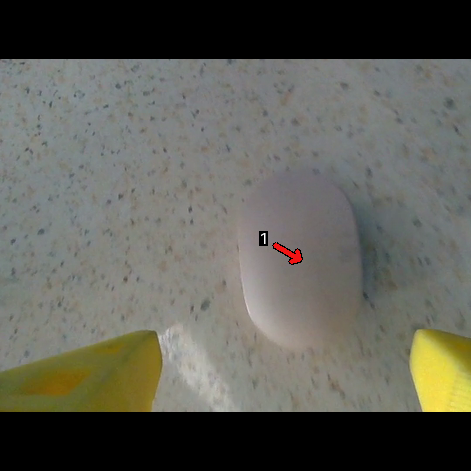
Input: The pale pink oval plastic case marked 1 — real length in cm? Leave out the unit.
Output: 5.8
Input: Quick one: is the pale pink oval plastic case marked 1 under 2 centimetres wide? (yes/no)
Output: no
